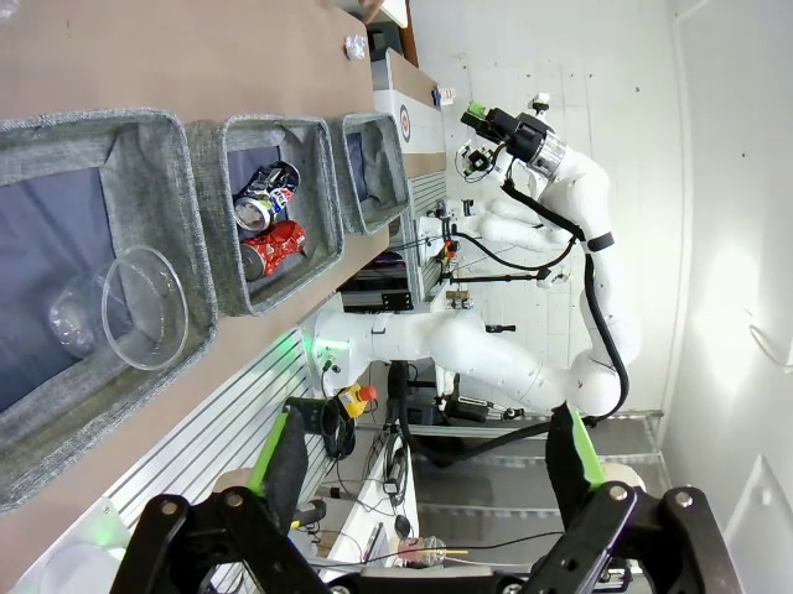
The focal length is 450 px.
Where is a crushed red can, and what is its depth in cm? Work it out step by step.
Position in the image: (270, 248)
Opposite edges: (264, 234), (280, 263)
Size in pixels = √((280 - 264)² + (263 - 234)²) = 33 px
Actual size ≈ 4.4 cm
Distance from the camera = focal length × actual size / size in pixels = 450 × 4.4 / 33 = 60.0 cm
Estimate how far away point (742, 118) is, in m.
2.111
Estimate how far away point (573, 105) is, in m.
3.334
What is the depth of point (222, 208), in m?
0.418
